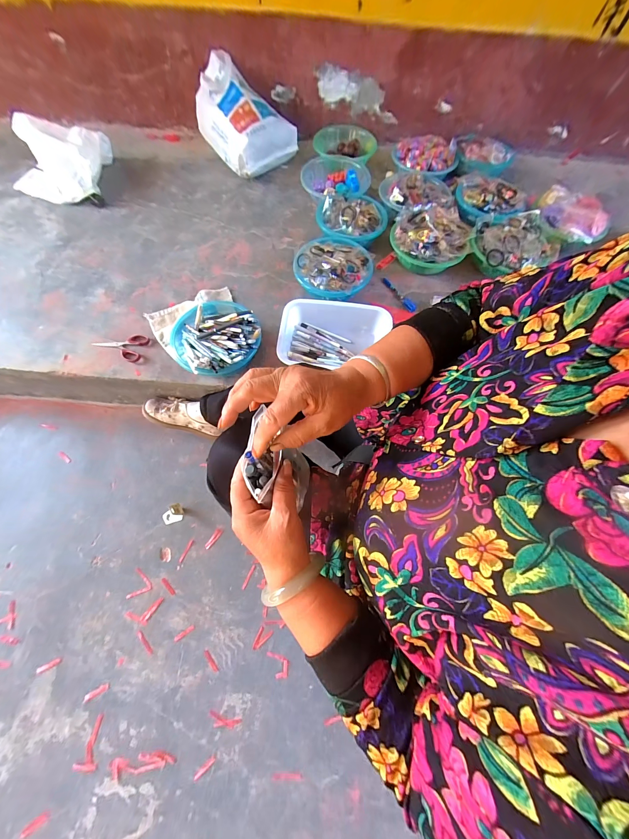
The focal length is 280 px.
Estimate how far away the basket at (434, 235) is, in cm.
89.2
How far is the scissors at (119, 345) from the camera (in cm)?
78.2
